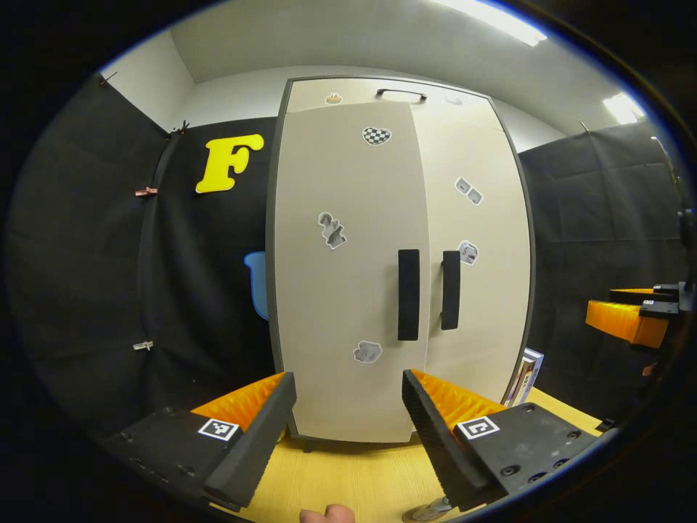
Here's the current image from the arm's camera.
**How much larger is the depth of the spot at pixel x=218, y=133 than that of the spot at pixel x=321, y=120? Measure in millimeters.**
513 millimetres farther.

**Quick check: how far is the spot at pixel x=466, y=234 from the spot at pixel x=492, y=370? Measure in millimeters.**
Close to 325 millimetres.

**Say the depth of the spot at pixel x=388, y=359. Measure in millimeters.**
313 millimetres from the camera.

**The spot at pixel x=388, y=359 is how far from the spot at pixel x=257, y=141? Measure in millimeters.**
I'd say 1110 millimetres.

**Estimate the real-world distance between the spot at pixel x=218, y=133 and the spot at pixel x=262, y=120. Measure in millimeters.**
Straight line: 232 millimetres.

**Could you estimate how far the spot at pixel x=262, y=120 is from the camera? Measure in millimeters.**
Roughly 904 millimetres.

**How far off is the spot at pixel x=257, y=141 from whoever took this picture? Measure in millimeters.**
It's roughly 897 millimetres from the lens.

**Taking 900 millimetres as the threshold, is the spot at pixel x=492, y=370 beyond it from the camera? Reply YES or NO.**
NO

